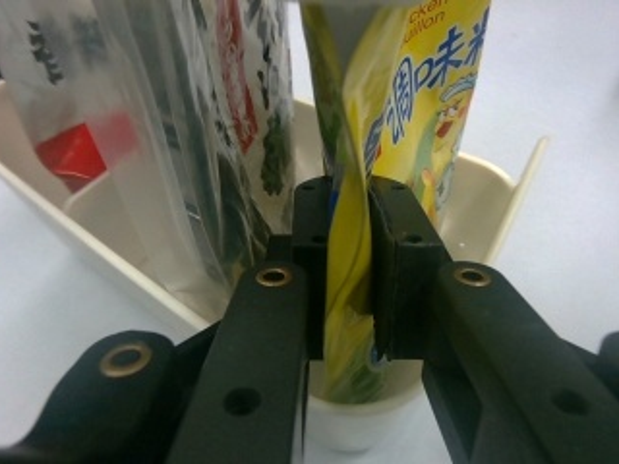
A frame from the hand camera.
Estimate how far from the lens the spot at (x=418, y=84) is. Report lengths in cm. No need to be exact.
12 cm
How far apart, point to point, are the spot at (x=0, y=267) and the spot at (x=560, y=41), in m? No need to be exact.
0.48 m
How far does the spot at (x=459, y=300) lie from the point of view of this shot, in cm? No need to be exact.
7 cm
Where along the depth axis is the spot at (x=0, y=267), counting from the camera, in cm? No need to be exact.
25 cm
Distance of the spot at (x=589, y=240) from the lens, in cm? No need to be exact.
22 cm
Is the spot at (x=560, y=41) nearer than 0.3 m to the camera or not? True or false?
false
